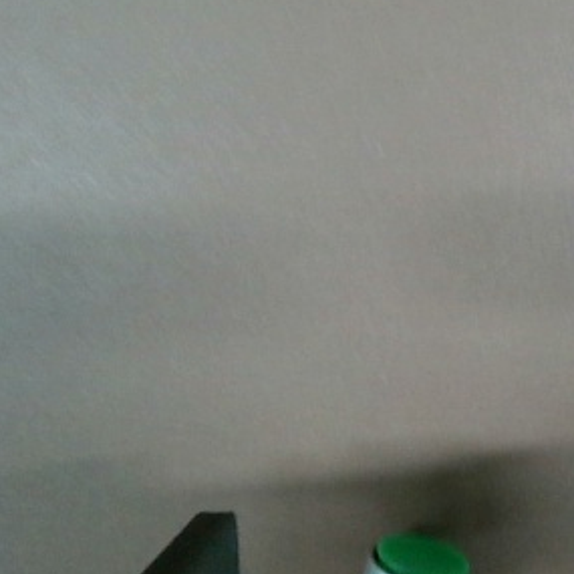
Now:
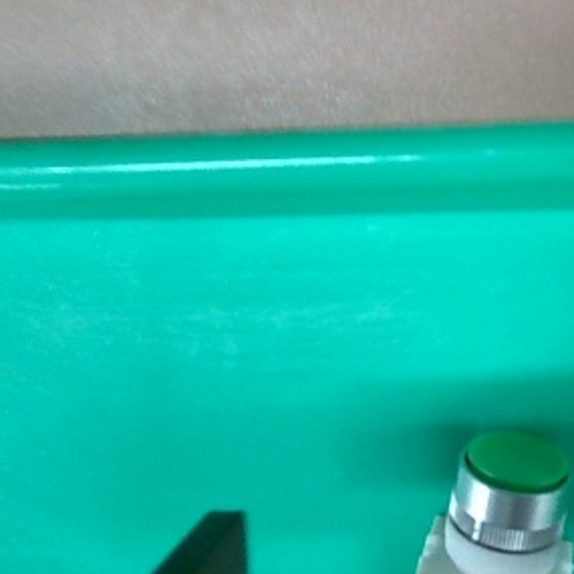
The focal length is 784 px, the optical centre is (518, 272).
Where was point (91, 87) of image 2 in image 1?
out of view
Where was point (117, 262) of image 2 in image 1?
out of view
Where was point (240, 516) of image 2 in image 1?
on the gripper
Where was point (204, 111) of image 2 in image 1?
out of view
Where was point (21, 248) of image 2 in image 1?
out of view
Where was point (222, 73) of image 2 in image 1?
out of view
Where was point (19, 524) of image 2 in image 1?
out of view
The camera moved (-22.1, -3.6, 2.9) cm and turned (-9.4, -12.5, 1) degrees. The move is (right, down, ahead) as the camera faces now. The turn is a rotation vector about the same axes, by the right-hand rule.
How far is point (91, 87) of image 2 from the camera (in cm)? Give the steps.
Match in image 1: out of view, so can't triangulate
Estimated depth: about 18.6 cm
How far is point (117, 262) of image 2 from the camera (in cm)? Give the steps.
Match in image 1: out of view, so can't triangulate
Estimated depth: about 19.4 cm
